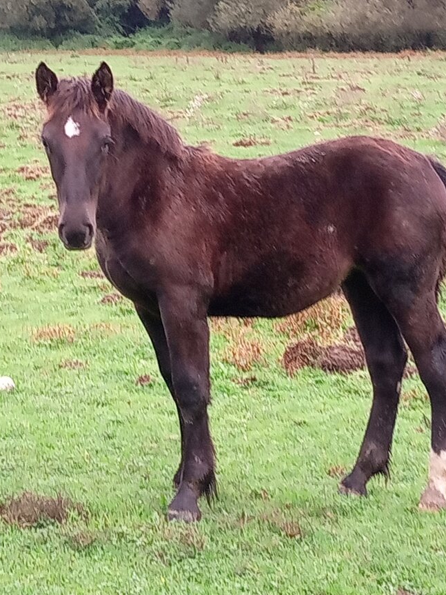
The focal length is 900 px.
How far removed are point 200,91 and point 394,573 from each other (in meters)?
22.6

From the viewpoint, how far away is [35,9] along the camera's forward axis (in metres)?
57.0

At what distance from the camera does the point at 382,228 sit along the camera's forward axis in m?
5.62

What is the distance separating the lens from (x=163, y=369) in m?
5.95

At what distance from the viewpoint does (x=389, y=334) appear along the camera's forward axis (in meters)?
6.07

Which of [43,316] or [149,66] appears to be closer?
[43,316]

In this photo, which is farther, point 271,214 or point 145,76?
point 145,76

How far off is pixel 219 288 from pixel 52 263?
6.56 meters

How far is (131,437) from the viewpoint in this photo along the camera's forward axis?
6864 millimetres

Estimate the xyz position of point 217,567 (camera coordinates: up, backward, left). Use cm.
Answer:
(-143, -485, 3)

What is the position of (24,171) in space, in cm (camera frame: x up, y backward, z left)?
(232, -1666, 365)

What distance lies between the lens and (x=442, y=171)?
19.6 feet

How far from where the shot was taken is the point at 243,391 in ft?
25.7

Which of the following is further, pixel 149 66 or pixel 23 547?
pixel 149 66

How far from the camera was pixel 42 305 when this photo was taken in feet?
34.1

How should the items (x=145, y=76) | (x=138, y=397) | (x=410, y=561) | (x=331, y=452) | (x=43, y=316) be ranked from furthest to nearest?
(x=145, y=76) > (x=43, y=316) > (x=138, y=397) > (x=331, y=452) > (x=410, y=561)

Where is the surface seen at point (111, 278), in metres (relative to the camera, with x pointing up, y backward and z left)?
(0.12, -5.66, 0.70)

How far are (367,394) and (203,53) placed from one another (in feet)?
131

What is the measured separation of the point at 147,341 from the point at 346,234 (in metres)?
3.82

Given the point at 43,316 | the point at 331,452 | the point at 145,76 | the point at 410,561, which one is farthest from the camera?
the point at 145,76

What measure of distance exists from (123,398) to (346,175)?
304 cm

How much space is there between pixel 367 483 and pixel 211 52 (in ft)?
142

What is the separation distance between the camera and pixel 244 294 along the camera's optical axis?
5.77 m
